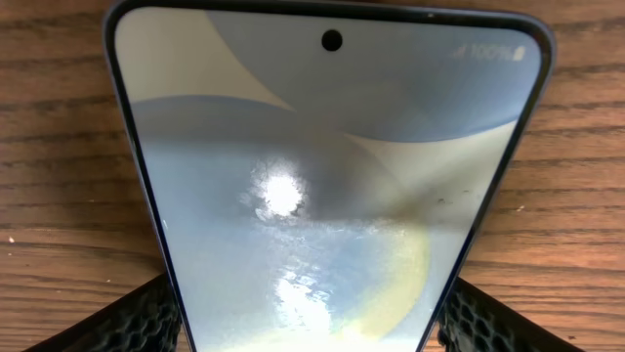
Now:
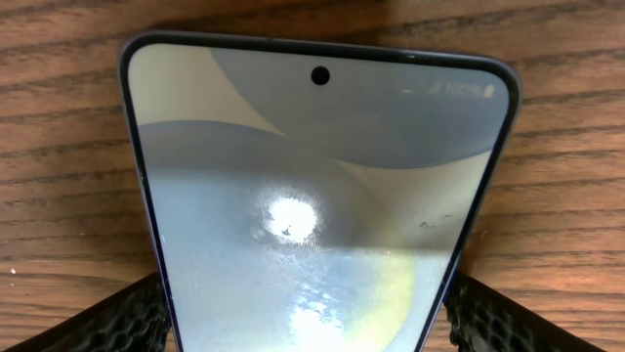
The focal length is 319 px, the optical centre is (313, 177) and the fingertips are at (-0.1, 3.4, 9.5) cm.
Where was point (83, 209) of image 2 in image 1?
[93, 174]
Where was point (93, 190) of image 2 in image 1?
[106, 152]
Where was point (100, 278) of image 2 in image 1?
[109, 249]
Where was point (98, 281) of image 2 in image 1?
[107, 252]
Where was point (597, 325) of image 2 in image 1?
[609, 300]
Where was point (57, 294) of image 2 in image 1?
[60, 266]
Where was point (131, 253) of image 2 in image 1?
[144, 224]
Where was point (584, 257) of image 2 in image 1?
[613, 235]
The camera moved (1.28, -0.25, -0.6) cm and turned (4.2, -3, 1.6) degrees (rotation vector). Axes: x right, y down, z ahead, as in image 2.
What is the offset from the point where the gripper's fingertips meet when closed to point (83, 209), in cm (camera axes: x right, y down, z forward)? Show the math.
Match in image 1: (93, 174)
Lens distortion: small
Without the rotation = (93, 174) rotated by (-4.2, 3, -1.6) degrees = (117, 203)
Parallax in x = 117 − 83 = 34 px
Pixels from centre = 117 − 313 = -196 px
Depth = (focal length × move right − pixels from centre × move ahead) ÷ parallax = (319 × 1.28 − (-196) × (-0.6)) ÷ 34 = (408.32 − 117.6) ÷ 34 = 290.72 ÷ 34 = 8.6 cm
Right of the camera = (x − centre x) × depth ÷ focal length = (83 − 313) × 8.6 ÷ 319 = -6.2 cm
Down from the camera = (y − centre y) × depth ÷ focal length = (209 − 177) × 8.6 ÷ 319 = 0.9 cm
From the fingertips = (right, down, depth) − fingertips = (-6.2, 0.9, 8.6) − (-0.1, 3.4, 9.5) = (-6.1, -2.5, -0.9) cm
Between the fingers? no
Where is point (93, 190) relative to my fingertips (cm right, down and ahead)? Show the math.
Match in image 1: (106, 152)
Lens distortion: small
Without the rotation = (106, 152) rotated by (-4.2, 3, -1.6) degrees = (129, 181)
Parallax in x = 129 − 93 = 36 px
Pixels from centre = 129 − 313 = -184 px
Depth = (focal length × move right − pixels from centre × move ahead) ÷ parallax = (319 × 1.28 − (-184) × (-0.6)) ÷ 36 = (408.32 − 110.4) ÷ 36 = 297.92 ÷ 36 = 8.3 cm
Right of the camera = (x − centre x) × depth ÷ focal length = (93 − 313) × 8.3 ÷ 319 = -5.7 cm
Down from the camera = (y − centre y) × depth ÷ focal length = (190 − 177) × 8.3 ÷ 319 = 0.3 cm
From the fingertips = (right, down, depth) − fingertips = (-5.7, 0.3, 8.3) − (-0.1, 3.4, 9.5) = (-5.6, -3.1, -1.2) cm
Between the fingers? no
